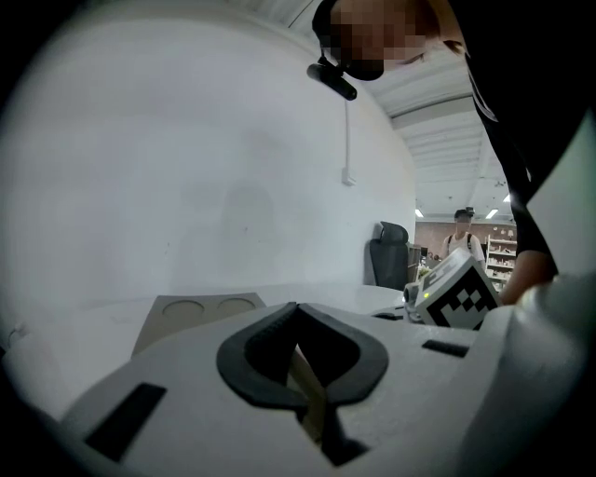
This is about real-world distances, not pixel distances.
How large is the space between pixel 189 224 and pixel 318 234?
0.528m

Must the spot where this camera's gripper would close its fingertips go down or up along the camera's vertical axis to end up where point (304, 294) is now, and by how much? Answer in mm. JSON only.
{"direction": "down", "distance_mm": 166}

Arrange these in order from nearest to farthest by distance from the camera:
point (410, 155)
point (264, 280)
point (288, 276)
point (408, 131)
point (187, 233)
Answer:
point (187, 233) → point (264, 280) → point (288, 276) → point (408, 131) → point (410, 155)

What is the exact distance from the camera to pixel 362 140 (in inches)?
34.92

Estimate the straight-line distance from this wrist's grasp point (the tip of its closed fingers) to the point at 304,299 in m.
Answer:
0.389

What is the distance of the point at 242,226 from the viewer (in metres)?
0.463

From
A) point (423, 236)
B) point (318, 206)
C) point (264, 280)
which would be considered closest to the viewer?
point (264, 280)

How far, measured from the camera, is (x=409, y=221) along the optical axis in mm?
1686

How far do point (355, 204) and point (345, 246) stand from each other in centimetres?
27.7

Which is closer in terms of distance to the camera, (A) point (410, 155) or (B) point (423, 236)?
(A) point (410, 155)

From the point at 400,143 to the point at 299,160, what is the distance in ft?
6.894

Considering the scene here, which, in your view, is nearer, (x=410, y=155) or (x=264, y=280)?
(x=264, y=280)

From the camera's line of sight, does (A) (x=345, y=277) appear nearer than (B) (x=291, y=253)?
No

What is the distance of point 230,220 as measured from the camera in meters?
0.437

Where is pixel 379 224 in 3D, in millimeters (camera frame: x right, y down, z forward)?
(682, -93, 1059)

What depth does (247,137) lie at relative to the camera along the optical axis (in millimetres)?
440

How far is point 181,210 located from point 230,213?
0.156 meters

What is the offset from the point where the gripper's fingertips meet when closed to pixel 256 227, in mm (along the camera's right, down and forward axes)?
(-153, -84, 381)

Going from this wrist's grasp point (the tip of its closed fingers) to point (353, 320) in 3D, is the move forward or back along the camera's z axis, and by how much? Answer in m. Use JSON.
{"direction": "back", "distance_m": 0.037}

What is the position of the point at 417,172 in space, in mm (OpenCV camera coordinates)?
(2738, -1442, 2434)

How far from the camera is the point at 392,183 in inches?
48.79

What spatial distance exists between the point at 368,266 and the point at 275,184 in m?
0.897

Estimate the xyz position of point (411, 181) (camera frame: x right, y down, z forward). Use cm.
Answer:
(184.6, -89.1, 181.1)

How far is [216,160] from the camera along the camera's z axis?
39.3 cm

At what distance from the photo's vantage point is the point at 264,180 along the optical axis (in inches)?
19.47

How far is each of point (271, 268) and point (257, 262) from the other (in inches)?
2.56

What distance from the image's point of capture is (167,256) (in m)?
0.329
